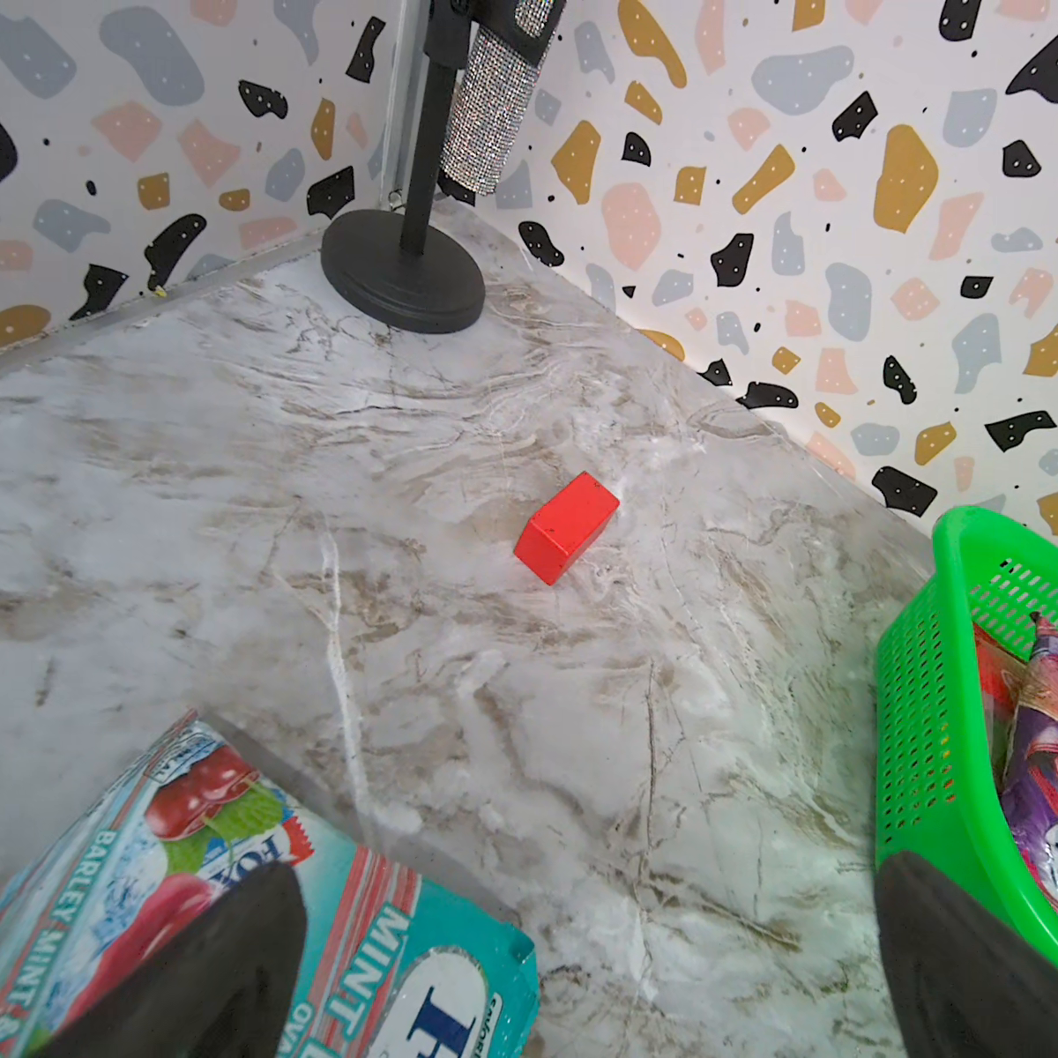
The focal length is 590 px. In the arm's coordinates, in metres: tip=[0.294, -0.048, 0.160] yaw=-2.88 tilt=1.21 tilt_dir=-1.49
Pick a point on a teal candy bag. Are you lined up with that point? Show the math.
Teal candy bag: at (418, 979)
Where the gripper would land if lowered straight down: (417, 981)
Offset right in the picture ~ -0.001 m
Offset up in the picture ~ 0.000 m
Picture right, in the arm's axes = (cos(yaw), sin(yaw)) = (cos(-2.88), sin(-2.88)) = (-0.966, -0.259)
Picture up, in the arm's axes = (-sin(yaw), cos(yaw)) = (0.259, -0.966)
Move = offset right * picture right + offset up * picture up = -0.001 * (-0.966, -0.259) + 0.000 * (0.259, -0.966) = (0.001, 0.000) m
New position = tip + move = (0.294, -0.048) + (0.001, 0.000) = (0.295, -0.048) m
Distance to move = sqrt(0.001**2 + 0.000**2) = 0.001 m
Lined up (within 0.02 m)? 0.001 < 0.02, so yes
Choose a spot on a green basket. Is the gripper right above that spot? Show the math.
Green basket: at (1006, 575)
Where the gripper would land if lowered straight down: (417, 981)
Offset right in the picture ~ 0.320 m
Offset up in the picture ~ 0.204 m
Picture right, in the arm's axes = (cos(yaw), sin(yaw)) = (cos(-2.88), sin(-2.88)) = (-0.966, -0.259)
Picture up, in the arm's axes = (-sin(yaw), cos(yaw)) = (0.259, -0.966)
Move = offset right * picture right + offset up * picture up = 0.320 * (-0.966, -0.259) + 0.204 * (0.259, -0.966) = (-0.256, -0.280) m
New position = tip + move = (0.294, -0.048) + (-0.256, -0.280) = (0.038, -0.328) m
Distance to move = sqrt((-0.256)**2 + (-0.280)**2) = 0.379 m
Lined up (within 0.02 m)? 0.379 >= 0.02, so no
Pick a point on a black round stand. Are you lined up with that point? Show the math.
Black round stand: at (418, 292)
Where the gripper would land if lowered straight down: (417, 981)
Offset right in the picture ~ -0.061 m
Offset up in the picture ~ 0.348 m
Picture right, in the arm's axes = (cos(yaw), sin(yaw)) = (cos(-2.88), sin(-2.88)) = (-0.966, -0.259)
Picture up, in the arm's axes = (-sin(yaw), cos(yaw)) = (0.259, -0.966)
Move = offset right * picture right + offset up * picture up = -0.061 * (-0.966, -0.259) + 0.348 * (0.259, -0.966) = (0.149, -0.320) m
New position = tip + move = (0.294, -0.048) + (0.149, -0.320) = (0.443, -0.368) m
Distance to move = sqrt(0.149**2 + (-0.320)**2) = 0.353 m
Lined up (within 0.02 m)? 0.353 >= 0.02, so no
